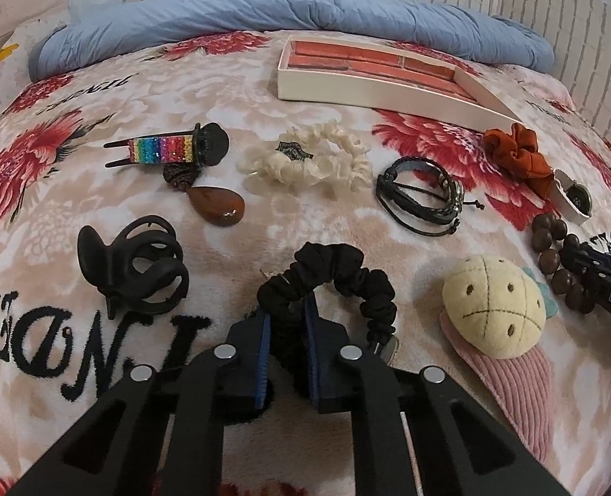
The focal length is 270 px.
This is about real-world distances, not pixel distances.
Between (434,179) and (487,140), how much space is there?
0.11m

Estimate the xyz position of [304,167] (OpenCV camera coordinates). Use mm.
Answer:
(0, -41, 136)

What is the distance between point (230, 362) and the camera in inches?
2.87

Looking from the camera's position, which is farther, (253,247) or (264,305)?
(253,247)

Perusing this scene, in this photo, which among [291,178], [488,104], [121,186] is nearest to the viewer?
[291,178]

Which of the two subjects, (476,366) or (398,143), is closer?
(476,366)

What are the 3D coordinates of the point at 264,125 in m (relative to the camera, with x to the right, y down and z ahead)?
(-0.034, -0.103, 0.210)

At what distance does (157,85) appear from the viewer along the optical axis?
287 millimetres

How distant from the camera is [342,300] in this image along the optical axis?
0.423 feet

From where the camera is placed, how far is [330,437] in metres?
0.09

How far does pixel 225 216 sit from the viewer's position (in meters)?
0.15

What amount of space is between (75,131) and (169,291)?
0.27m

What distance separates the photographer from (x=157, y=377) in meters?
0.06

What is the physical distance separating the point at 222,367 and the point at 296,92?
0.27 m

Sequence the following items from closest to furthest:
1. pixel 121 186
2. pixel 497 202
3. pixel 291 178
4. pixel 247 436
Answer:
1. pixel 247 436
2. pixel 291 178
3. pixel 121 186
4. pixel 497 202

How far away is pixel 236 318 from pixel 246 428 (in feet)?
0.17

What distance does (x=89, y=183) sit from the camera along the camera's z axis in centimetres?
16.1

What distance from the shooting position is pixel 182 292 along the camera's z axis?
0.12 m

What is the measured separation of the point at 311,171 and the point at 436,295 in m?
0.09

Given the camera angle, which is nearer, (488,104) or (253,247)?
(253,247)

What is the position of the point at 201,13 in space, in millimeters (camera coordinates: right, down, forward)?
(-262, -613, 471)

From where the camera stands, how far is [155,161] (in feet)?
0.49

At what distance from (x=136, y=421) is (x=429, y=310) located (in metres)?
0.13
